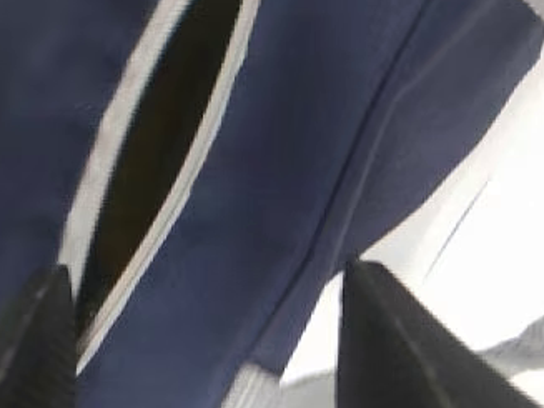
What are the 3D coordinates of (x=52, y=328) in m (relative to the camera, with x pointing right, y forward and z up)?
(-0.028, 0.102, -0.016)

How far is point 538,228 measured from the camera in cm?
35.6

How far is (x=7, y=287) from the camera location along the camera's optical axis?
0.169 metres

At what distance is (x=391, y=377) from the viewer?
0.095 m

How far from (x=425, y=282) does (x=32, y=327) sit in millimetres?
283

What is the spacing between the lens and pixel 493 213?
1.178 feet

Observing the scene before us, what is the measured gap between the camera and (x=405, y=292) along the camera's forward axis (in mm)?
109

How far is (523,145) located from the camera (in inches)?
14.03

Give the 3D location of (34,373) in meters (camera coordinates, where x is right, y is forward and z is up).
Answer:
(-0.028, 0.095, -0.020)

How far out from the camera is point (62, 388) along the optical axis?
109mm

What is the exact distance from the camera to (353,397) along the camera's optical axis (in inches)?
4.41

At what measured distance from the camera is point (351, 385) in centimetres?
11.3

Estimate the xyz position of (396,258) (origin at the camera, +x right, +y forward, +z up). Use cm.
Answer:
(5.3, 35.5, -2.3)
